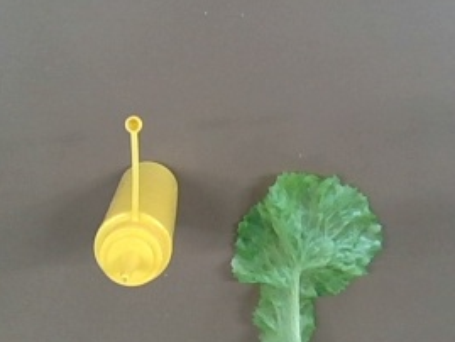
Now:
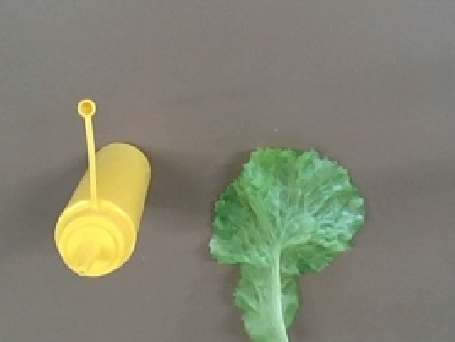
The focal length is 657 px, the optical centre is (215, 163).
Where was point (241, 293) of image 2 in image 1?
[259, 313]
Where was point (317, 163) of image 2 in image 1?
[338, 189]
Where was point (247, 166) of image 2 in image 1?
[273, 189]
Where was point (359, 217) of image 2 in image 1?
[376, 243]
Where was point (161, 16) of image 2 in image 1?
[197, 42]
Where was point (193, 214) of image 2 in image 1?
[217, 233]
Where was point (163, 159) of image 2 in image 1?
[190, 180]
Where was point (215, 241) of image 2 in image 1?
[237, 260]
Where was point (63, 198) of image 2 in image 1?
[97, 212]
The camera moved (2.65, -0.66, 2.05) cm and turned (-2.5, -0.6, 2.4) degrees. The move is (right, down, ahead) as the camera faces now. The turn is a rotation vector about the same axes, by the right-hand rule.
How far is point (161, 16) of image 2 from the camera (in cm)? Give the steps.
Match in image 1: (197, 42)
Lens distortion: small
Without the rotation = (197, 42) rotated by (2.5, 0.6, -2.4) degrees = (198, 13)
Shift in x = 198 - 161 = 37 px
Pixels from centre = 198 - 215 = -17 px
Depth = (focal length * move right - pixels from centre * move ahead) / shift = (657 * 2.65 - (-17) * 2.05) / 37 = (1741.05 - (-34.85)) / 37 = 1775.9 / 37 = 48.0 cm
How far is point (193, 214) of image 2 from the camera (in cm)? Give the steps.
Match in image 1: (217, 233)
Lens distortion: small
Without the rotation = (217, 233) rotated by (2.5, 0.6, -2.4) degrees = (226, 204)
Shift in x = 226 - 193 = 33 px
Pixels from centre = 226 - 215 = 11 px
Depth = (focal length * move right - pixels from centre * move ahead) / shift = (657 * 2.65 - 11 * 2.05) / 33 = (1741.05 - 22.55) / 33 = 1718.5 / 33 = 52.1 cm
